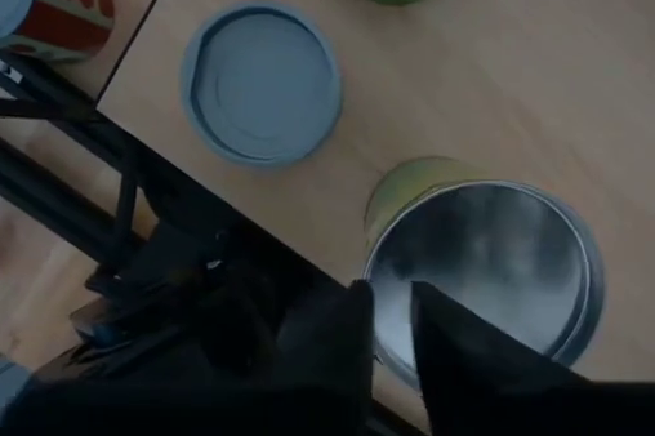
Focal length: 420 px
Ignoring sideways offset, the red-sided can located at (32, 19) is ahead of the fingertips along the tool axis by five inches.
To point right at the red-sided can located at (32, 19), the image-frame shift for the gripper is up.
In this image, the pale-blue-topped can located at (261, 83) sits on the gripper's left.
In the left-right direction, the red-sided can located at (32, 19) is displaced from the claw by six inches to the left.
In the wrist camera image, pointing straight at the pale-blue-topped can located at (261, 83) requires the gripper to move up.
The distance from the camera to the pale-blue-topped can located at (261, 83) is seven inches.
